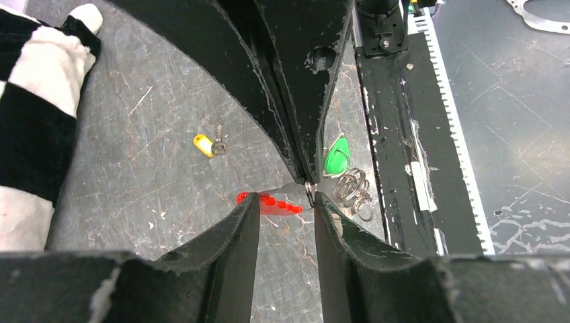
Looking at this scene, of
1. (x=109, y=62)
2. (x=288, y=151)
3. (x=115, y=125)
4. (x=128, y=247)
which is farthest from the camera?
(x=109, y=62)

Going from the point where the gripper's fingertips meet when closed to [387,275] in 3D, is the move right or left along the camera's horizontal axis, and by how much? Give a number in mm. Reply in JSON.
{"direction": "right", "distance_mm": 16}

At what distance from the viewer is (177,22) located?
0.204 feet

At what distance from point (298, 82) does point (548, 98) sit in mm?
495

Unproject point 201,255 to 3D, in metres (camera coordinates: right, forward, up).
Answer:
(-0.023, 0.076, -0.024)

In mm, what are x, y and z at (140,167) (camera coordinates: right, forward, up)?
(-252, 487, -8)

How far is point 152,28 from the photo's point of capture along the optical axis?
6.4 centimetres

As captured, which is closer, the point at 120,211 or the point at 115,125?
the point at 120,211

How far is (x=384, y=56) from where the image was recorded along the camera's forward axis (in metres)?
0.47

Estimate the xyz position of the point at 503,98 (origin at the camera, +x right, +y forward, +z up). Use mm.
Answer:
(312, 421, 93)

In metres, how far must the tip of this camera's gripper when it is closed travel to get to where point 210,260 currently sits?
0.08

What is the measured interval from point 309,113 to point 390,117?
379 millimetres

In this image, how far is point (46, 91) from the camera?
45.7 centimetres

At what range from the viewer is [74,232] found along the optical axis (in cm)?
47.0

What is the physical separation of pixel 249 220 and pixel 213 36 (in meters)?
0.07

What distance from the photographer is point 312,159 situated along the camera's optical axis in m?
0.12

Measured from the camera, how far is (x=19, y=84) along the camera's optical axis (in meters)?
0.42

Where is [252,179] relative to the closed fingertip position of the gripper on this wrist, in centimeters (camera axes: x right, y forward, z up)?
(-5.5, 29.9, -0.7)

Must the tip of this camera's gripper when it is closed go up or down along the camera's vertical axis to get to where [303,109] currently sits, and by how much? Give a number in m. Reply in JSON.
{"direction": "up", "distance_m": 0.036}

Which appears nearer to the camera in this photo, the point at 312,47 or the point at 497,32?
the point at 312,47

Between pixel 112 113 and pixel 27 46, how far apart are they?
146mm

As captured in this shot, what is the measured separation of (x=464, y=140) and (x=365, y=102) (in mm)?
150

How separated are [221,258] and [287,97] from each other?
2.01 inches

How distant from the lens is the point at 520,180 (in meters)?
0.39

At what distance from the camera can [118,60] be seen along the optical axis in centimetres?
56.4

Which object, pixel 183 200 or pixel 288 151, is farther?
pixel 183 200

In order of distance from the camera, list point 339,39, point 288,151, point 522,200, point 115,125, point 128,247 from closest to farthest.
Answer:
point 339,39, point 288,151, point 522,200, point 128,247, point 115,125
